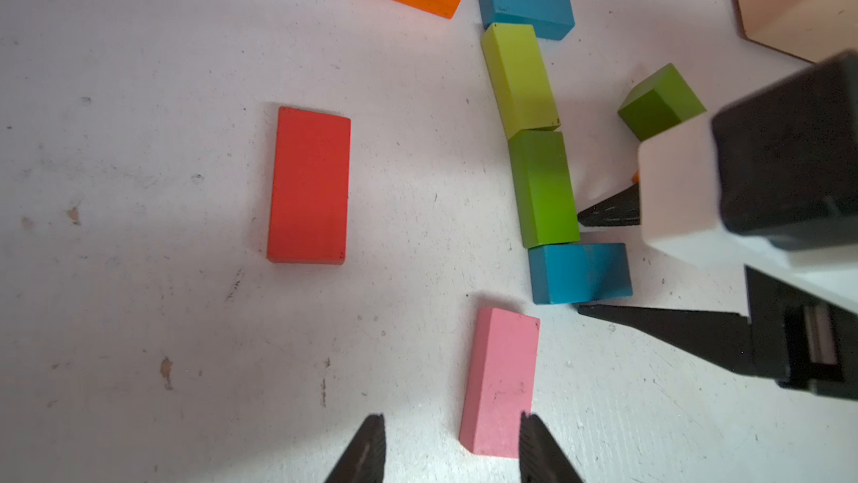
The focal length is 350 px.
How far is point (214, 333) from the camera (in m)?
0.14
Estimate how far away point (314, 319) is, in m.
0.15
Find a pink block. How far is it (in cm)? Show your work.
Position in the image: (505, 349)
Opposite edges: (468, 378), (533, 388)
Size in pixels = √((533 - 468)² + (388 - 378)²) = 66 px
Actual size ≈ 3.1 cm
Depth = focal length · actual size / size in pixels = 350 · 3.1 / 66 = 16.4 cm
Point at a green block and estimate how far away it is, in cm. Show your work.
Position in the image: (512, 52)
Opposite edges: (504, 24), (533, 128)
Size in pixels = √((533 - 504)² + (128 - 24)²) = 108 px
Actual size ≈ 5.9 cm
Depth = focal length · actual size / size in pixels = 350 · 5.9 / 108 = 19.1 cm
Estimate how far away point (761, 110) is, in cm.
8.7
